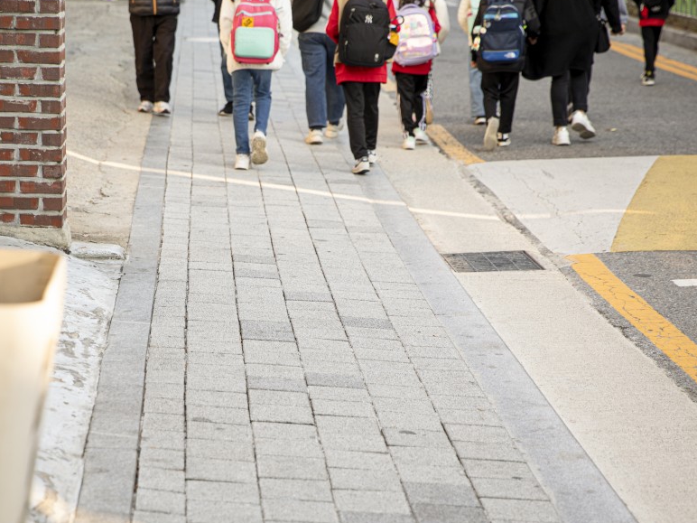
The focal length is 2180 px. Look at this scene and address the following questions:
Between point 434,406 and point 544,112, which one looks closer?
point 434,406

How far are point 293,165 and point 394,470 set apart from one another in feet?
31.9

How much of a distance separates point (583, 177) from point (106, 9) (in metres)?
22.3

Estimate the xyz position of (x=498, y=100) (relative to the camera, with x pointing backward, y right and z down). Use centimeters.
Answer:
(-1967, 135, -145)

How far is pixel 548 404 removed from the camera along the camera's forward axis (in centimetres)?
900

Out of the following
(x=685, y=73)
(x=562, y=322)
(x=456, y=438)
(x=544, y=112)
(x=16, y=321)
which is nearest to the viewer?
(x=16, y=321)

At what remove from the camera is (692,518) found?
725 cm

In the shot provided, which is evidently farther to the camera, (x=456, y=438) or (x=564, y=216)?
(x=564, y=216)

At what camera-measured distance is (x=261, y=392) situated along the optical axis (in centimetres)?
863

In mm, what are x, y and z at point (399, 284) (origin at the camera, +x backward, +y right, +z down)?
(-11772, 275, 127)

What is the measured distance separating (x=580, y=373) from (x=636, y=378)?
0.86 ft

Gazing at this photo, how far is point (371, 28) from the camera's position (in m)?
16.4

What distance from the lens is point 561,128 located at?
19.5 meters

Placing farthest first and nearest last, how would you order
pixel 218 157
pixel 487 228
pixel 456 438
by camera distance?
pixel 218 157, pixel 487 228, pixel 456 438

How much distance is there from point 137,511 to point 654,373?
3.71m

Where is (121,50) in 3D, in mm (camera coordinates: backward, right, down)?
(-28698, -2987, -2779)

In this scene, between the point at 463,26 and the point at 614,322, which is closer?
the point at 614,322

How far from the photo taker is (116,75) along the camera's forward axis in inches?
977

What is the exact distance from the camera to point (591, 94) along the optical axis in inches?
989

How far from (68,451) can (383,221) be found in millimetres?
7316

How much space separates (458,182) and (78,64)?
9420 mm

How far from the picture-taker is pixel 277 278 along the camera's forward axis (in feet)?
38.0

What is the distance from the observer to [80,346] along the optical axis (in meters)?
9.13
